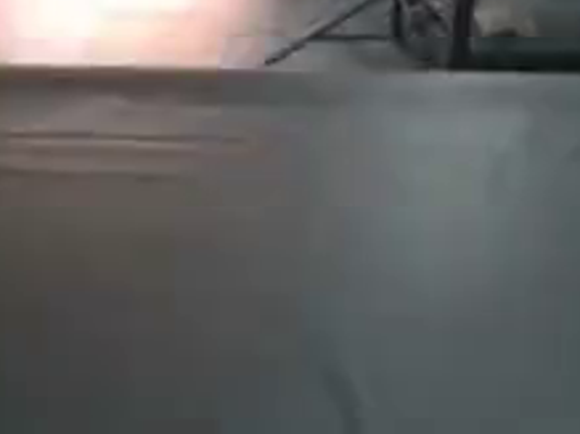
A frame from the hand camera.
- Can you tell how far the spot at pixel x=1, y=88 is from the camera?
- 47.7 centimetres
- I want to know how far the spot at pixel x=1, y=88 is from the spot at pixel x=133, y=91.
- 7.6 centimetres
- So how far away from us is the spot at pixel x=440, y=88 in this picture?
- 47.5 centimetres
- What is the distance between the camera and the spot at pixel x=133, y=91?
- 47.2 centimetres
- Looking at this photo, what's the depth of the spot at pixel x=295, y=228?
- 36.4 centimetres
